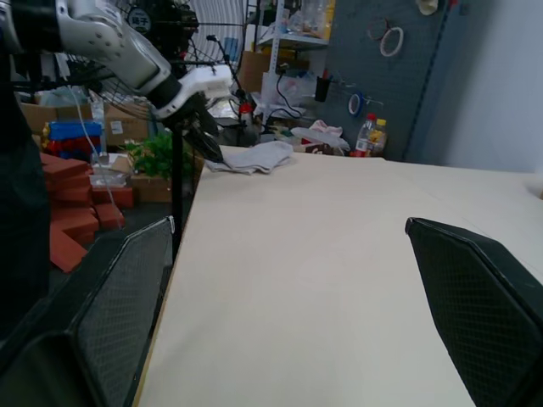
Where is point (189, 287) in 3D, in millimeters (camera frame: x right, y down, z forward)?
(-67, 72, 276)

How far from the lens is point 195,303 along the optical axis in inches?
10.20

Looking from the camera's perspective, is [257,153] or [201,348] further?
[257,153]

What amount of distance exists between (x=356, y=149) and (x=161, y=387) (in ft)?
3.80

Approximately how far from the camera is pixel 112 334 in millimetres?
64

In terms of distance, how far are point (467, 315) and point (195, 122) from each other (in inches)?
16.99

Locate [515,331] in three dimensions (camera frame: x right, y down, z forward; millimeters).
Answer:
(44, 24, 59)

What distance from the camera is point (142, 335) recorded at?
0.257 ft

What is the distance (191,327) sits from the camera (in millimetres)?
235

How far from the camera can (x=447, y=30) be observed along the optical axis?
2.991 ft

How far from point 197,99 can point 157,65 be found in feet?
0.21

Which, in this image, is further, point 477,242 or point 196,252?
point 196,252

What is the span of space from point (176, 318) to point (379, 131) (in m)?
1.07

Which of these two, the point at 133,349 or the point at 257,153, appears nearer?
the point at 133,349

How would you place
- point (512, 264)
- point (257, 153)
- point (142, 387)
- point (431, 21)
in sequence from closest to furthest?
1. point (512, 264)
2. point (142, 387)
3. point (257, 153)
4. point (431, 21)

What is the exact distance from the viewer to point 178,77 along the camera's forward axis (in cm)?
47.0

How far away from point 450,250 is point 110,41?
399 millimetres

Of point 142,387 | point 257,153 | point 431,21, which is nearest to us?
point 142,387

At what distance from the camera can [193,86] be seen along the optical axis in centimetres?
43.1

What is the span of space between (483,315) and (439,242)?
0.87 inches

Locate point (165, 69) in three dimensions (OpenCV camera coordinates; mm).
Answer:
(-130, -163, 410)

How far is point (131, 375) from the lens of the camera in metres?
0.07

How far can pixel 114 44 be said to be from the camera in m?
0.36
